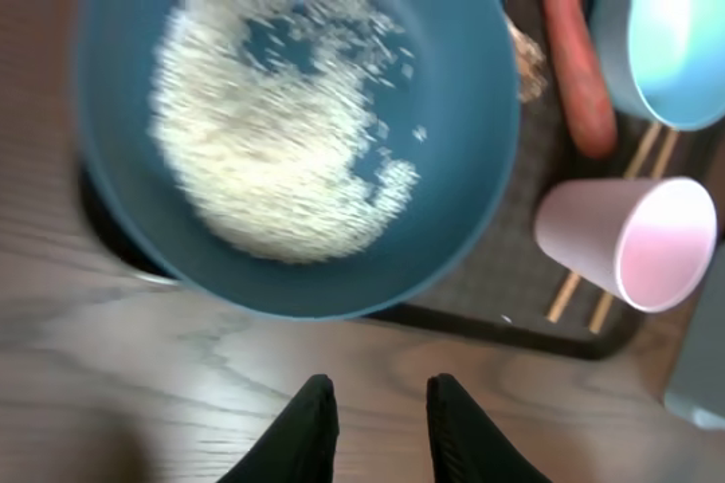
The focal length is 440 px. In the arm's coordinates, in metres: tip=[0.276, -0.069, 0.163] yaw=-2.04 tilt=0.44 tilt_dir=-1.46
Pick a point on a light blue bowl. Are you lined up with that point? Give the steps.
Light blue bowl: pixel (678, 46)
Spot straight below the gripper: (275, 242)
Offset right in the picture ≈ 0.285 m
Offset up in the picture ≈ 0.125 m
Picture right, in the arm's axes = (cos(yaw), sin(yaw)) = (cos(-2.04), sin(-2.04)) = (-0.452, -0.892)
Picture up, in the arm's axes = (-sin(yaw), cos(yaw)) = (0.892, -0.452)
Move = offset right * picture right + offset up * picture up = 0.285 * (-0.452, -0.892) + 0.125 * (0.892, -0.452) = (-0.017, -0.311) m
New position = tip + move = (0.276, -0.069) + (-0.017, -0.311) = (0.259, -0.380) m
Length of the move = sqrt((-0.017)^2 + (-0.311)^2) = 0.311 m
Lined up (within 0.02 m)? 0.311 >= 0.02, so no
